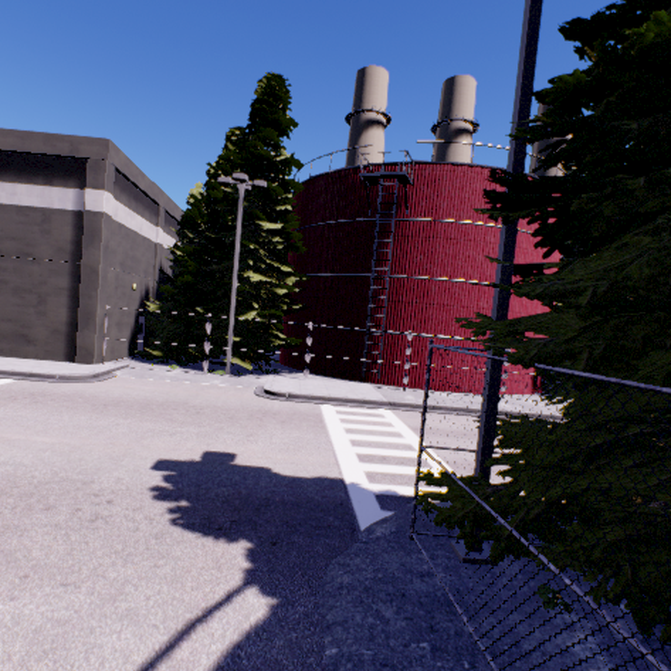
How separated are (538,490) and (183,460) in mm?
7557

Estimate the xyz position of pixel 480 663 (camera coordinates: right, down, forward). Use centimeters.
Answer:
(145, 333, 466)

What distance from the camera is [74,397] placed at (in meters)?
15.2

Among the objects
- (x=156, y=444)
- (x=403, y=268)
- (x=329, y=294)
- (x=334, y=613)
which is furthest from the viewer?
(x=329, y=294)

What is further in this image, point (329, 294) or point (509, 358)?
point (329, 294)

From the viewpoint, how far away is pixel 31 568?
5433mm

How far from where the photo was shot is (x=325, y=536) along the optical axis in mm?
7207

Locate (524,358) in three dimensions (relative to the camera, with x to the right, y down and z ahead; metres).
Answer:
(1.73, 0.22, 4.35)

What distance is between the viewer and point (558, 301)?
440 cm

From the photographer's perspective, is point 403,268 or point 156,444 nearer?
point 156,444

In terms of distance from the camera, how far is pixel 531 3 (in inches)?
260

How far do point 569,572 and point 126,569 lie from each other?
6191mm

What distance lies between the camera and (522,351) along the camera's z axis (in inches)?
177

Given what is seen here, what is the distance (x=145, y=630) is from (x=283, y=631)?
4.82ft

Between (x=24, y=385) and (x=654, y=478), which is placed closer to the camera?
(x=654, y=478)

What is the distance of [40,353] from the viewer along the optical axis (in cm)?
2148

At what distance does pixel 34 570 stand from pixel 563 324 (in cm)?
709

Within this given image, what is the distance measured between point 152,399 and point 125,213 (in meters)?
13.3

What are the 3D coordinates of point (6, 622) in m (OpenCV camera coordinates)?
(-3.47, 3.01, 4.48)

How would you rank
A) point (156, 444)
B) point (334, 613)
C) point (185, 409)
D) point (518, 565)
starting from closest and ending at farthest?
point (334, 613) < point (518, 565) < point (156, 444) < point (185, 409)

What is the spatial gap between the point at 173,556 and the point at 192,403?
1055 centimetres

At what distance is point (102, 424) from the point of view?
481 inches

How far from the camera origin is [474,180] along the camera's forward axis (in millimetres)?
24943
